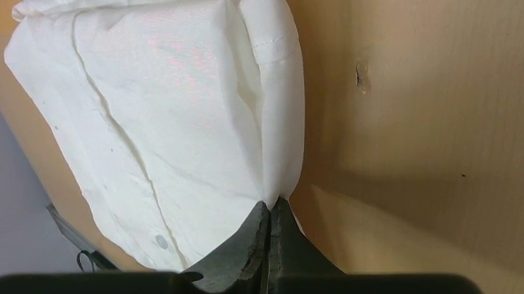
the white fabric near (158,63) lateral side relative to the gripper: left
the white fabric near (158,63) forward distance from tips along the gripper's pointing direction (inches): 2.0
